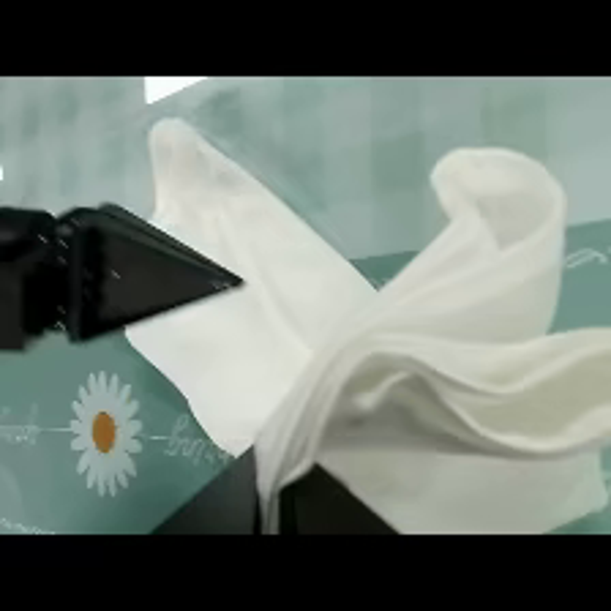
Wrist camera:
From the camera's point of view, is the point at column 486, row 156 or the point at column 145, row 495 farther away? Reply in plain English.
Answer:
Of the point at column 145, row 495 and the point at column 486, row 156, the one with the larger depth is the point at column 145, row 495.
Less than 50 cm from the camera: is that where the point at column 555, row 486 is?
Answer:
yes
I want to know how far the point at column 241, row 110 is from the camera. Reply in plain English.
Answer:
The distance from the camera to the point at column 241, row 110 is 52.3 cm.
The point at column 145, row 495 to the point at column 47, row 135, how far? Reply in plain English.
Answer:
The point at column 47, row 135 lies at a distance from the point at column 145, row 495 of about 42.8 cm.
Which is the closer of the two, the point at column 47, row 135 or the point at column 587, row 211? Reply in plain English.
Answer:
Of the point at column 47, row 135 and the point at column 587, row 211, nearest the camera position is the point at column 587, row 211.
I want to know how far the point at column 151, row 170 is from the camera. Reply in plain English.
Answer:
Relative to the camera, the point at column 151, row 170 sits at a depth of 59.2 cm.
